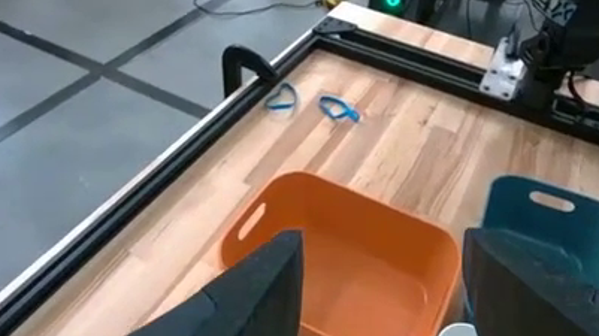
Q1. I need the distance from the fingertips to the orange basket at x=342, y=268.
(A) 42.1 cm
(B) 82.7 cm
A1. A

